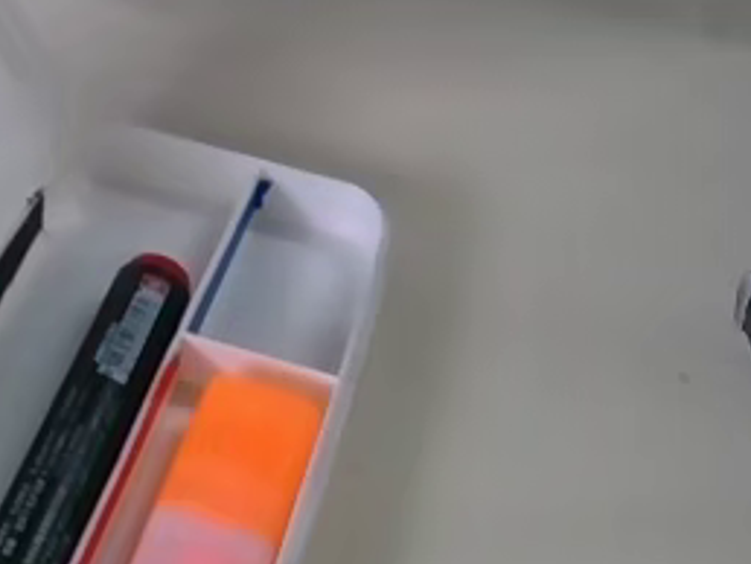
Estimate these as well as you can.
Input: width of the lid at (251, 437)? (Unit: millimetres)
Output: 26 millimetres
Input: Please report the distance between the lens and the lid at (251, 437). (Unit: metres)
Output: 0.240 metres
